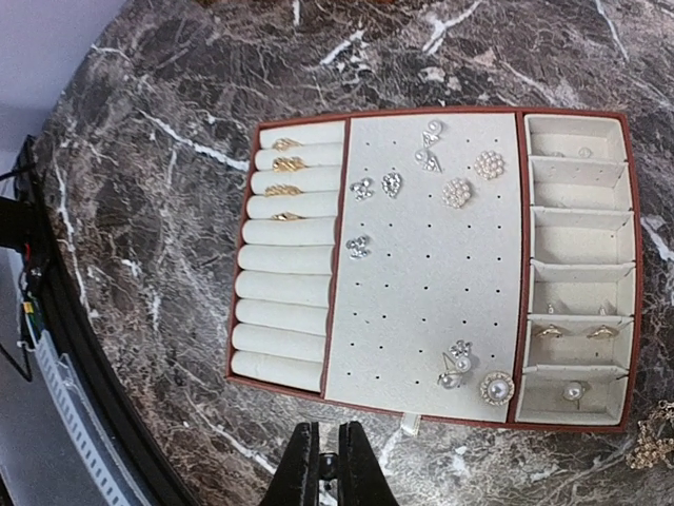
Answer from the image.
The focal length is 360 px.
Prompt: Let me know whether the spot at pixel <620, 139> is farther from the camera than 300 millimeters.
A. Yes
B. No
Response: B

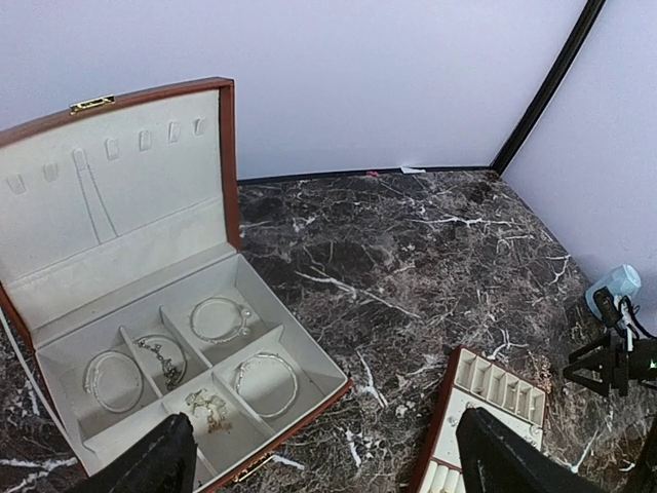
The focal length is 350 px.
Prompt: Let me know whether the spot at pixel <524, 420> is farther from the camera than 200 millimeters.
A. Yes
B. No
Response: A

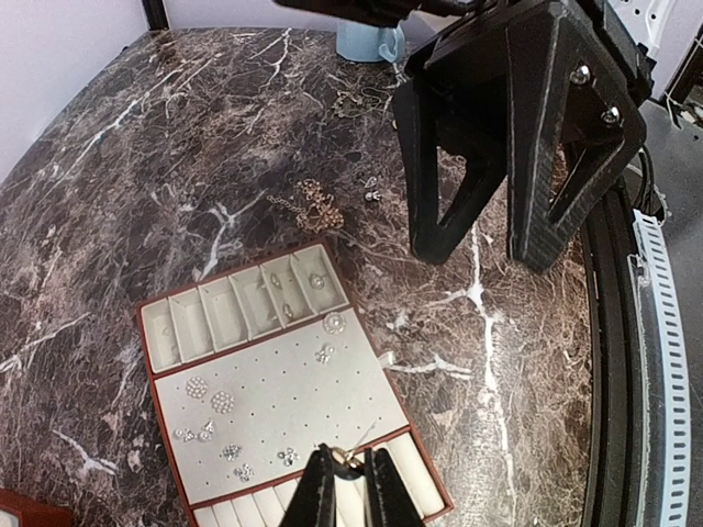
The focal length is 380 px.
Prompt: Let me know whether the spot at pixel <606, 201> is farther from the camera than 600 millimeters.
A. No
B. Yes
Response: A

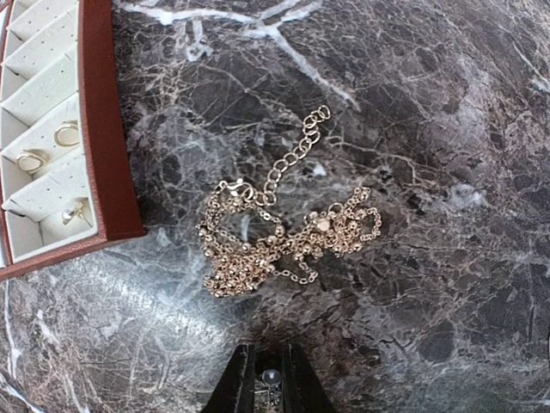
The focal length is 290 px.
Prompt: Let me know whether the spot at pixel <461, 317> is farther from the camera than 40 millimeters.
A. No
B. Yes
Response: B

